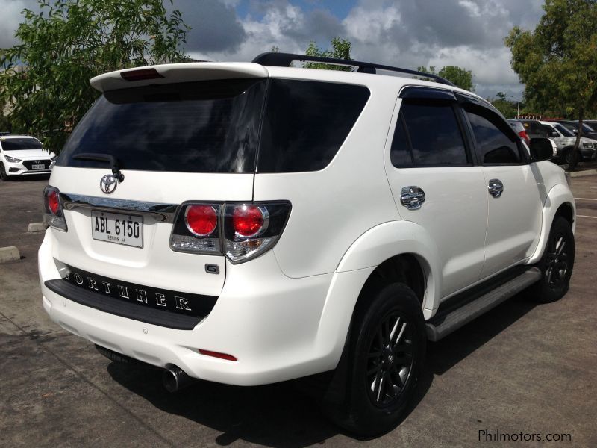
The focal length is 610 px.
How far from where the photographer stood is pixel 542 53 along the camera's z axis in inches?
841

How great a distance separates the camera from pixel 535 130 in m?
22.9

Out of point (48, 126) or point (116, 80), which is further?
point (48, 126)

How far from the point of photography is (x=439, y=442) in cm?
314

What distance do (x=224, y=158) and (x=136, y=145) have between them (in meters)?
0.59

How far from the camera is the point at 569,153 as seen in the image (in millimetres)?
23141

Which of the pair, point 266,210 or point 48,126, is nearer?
point 266,210

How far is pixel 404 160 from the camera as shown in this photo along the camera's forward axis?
133 inches

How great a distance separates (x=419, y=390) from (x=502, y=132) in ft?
6.99

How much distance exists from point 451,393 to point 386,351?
786 millimetres

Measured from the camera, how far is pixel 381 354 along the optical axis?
3152 mm

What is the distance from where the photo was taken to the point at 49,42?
290 inches

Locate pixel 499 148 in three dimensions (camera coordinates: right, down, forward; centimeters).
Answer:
(149, -56, 451)

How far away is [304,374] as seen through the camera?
2.74m

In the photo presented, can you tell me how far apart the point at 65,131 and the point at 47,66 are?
94cm

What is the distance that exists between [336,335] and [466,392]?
4.43ft

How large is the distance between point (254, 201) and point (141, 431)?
1523 millimetres

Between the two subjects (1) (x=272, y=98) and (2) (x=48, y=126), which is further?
(2) (x=48, y=126)

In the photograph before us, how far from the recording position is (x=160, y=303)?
2844mm

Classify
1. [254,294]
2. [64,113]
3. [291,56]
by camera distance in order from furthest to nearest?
[64,113] → [291,56] → [254,294]

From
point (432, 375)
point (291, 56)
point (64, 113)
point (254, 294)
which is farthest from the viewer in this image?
point (64, 113)

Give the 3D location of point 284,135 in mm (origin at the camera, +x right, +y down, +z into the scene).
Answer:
(-63, -402, 2762)

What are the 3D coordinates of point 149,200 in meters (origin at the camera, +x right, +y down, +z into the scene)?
(-0.69, -0.11, 2.80)
